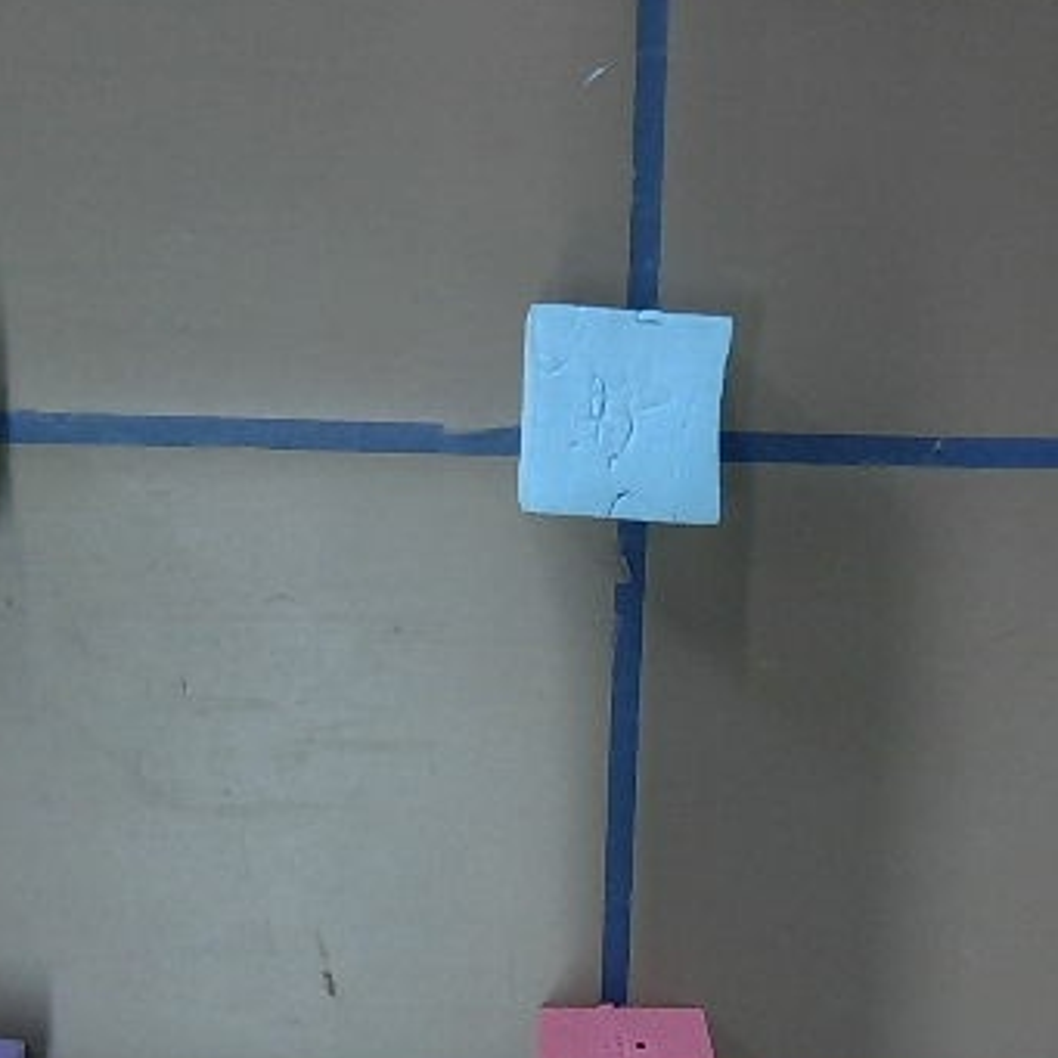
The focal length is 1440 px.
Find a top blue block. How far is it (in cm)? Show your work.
Position in the image: (618, 407)
Edges: (615, 516), (630, 312)
Apparent size = sqrt((630 - 615)^2 + (516 - 312)^2) = 205 px
Real size: about 5.8 cm
Distance = focal length * real size / apparent size = 1440 * 5.8 / 205 = 40.7 cm
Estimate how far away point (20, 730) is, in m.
0.492
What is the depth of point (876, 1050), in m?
0.528
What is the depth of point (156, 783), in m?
0.498
